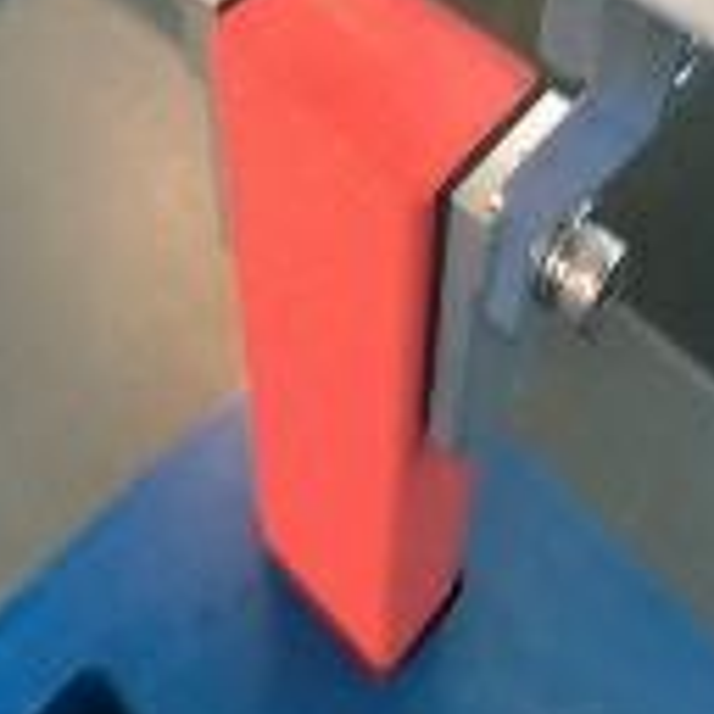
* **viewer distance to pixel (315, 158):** 118 millimetres
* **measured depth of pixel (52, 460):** 268 millimetres
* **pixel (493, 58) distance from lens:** 119 millimetres
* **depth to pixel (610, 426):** 280 millimetres
